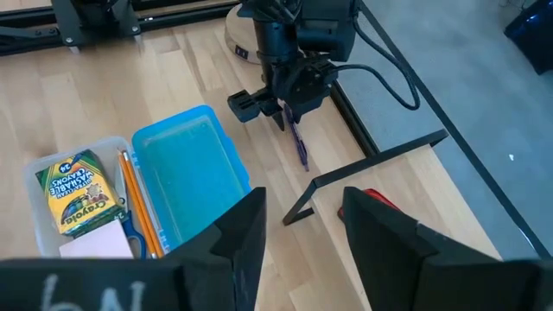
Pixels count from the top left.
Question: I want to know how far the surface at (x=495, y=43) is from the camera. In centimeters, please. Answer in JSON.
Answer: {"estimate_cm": 215.1}

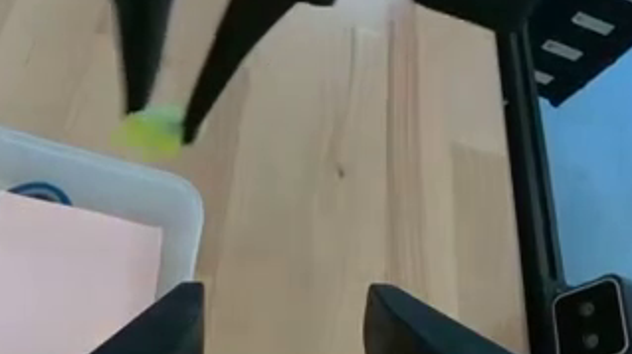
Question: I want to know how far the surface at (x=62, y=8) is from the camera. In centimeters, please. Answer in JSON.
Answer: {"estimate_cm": 36.1}

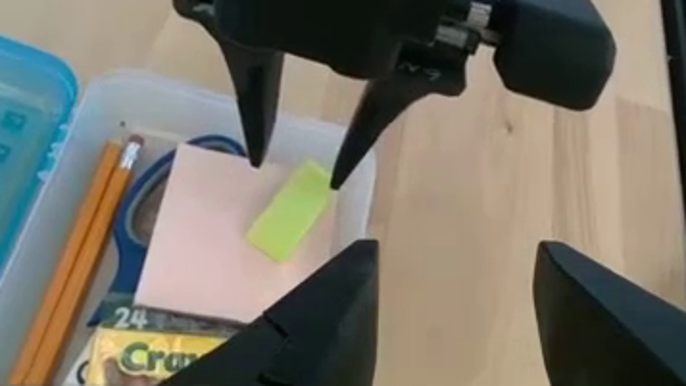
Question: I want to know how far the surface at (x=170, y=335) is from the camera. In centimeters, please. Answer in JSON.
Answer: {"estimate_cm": 24.1}

